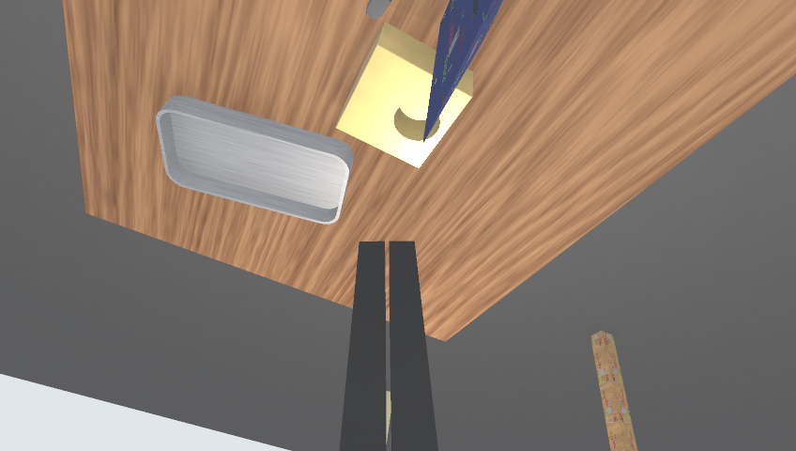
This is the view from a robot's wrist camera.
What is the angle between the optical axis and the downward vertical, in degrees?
48 deg
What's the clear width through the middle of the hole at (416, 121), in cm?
4.0 cm
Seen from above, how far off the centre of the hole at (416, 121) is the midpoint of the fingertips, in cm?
12.6 cm
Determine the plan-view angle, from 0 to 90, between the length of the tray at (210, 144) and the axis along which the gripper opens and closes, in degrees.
14 deg
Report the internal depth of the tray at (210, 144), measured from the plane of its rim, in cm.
2.1 cm
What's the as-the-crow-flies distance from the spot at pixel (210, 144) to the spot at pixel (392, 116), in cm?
22.0 cm
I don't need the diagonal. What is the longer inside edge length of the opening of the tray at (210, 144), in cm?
18.7 cm
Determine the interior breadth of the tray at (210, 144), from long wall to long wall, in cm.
10.0 cm
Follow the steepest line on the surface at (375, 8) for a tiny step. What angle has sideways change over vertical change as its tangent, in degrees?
88 deg
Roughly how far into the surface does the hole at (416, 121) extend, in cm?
3.1 cm
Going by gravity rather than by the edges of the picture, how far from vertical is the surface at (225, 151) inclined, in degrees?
90 deg
